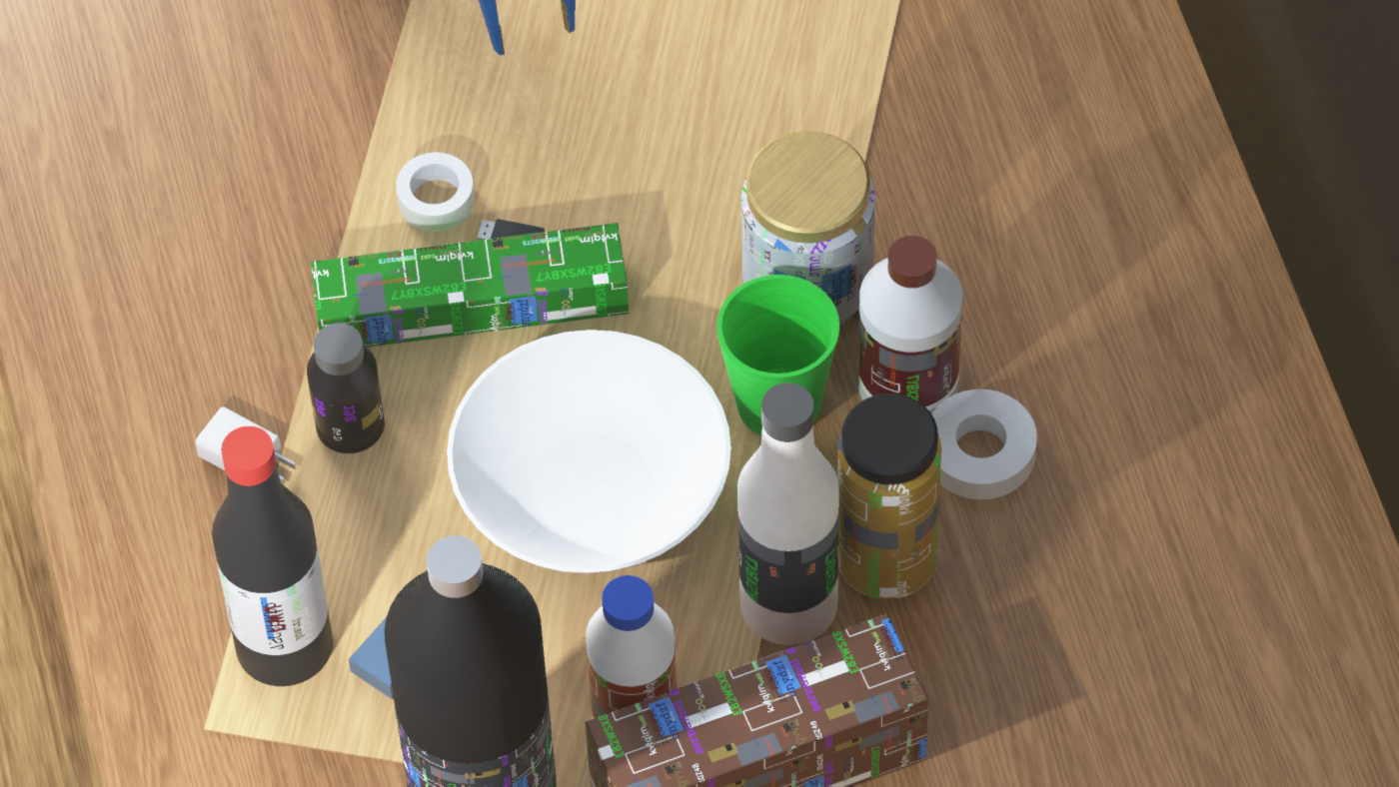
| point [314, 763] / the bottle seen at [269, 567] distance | 0.15 m |
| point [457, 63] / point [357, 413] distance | 0.31 m |
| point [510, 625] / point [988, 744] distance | 0.38 m |
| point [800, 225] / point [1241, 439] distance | 0.31 m |
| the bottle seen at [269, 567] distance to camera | 2.84 m |
